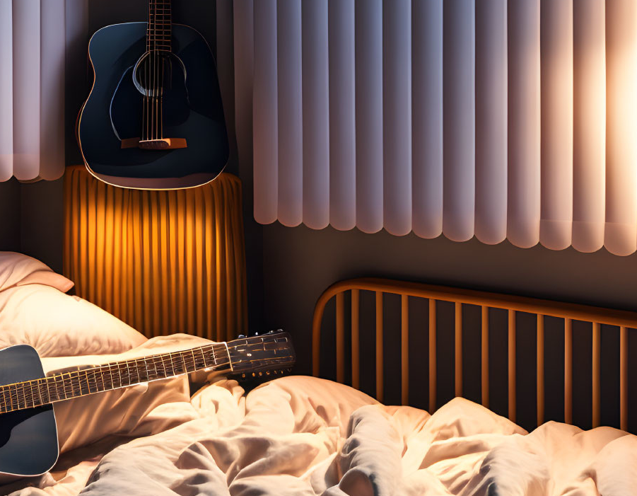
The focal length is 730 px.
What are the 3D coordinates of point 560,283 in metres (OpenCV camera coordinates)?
(0.56, 0.08, 1.76)

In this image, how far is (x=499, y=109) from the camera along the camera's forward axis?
1.69 meters

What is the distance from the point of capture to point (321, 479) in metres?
1.35

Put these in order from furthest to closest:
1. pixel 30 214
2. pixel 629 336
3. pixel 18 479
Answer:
1. pixel 30 214
2. pixel 629 336
3. pixel 18 479

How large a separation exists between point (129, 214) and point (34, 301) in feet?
1.39

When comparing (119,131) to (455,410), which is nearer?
(455,410)

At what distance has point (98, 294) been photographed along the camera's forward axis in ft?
7.14

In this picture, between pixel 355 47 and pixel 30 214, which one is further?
pixel 30 214

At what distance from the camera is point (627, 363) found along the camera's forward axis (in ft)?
5.49

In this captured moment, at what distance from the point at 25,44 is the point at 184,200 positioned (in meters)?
0.63

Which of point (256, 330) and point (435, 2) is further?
point (256, 330)

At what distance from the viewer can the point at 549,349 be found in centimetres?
178

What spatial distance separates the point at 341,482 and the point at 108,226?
1.19 meters

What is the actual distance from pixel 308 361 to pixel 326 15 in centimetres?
99

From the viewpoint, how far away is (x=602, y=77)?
1.55 m

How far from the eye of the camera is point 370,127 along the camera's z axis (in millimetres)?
1865

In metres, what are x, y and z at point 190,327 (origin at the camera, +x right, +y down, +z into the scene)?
(-0.38, 0.23, 2.13)

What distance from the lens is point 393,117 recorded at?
184 centimetres

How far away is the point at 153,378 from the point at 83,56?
109cm

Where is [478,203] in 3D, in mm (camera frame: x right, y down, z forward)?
(370, -105, 1739)

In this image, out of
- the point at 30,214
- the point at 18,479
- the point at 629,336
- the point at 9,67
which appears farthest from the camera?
the point at 30,214

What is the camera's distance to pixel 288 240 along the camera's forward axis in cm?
221

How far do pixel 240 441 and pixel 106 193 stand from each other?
1.00 m
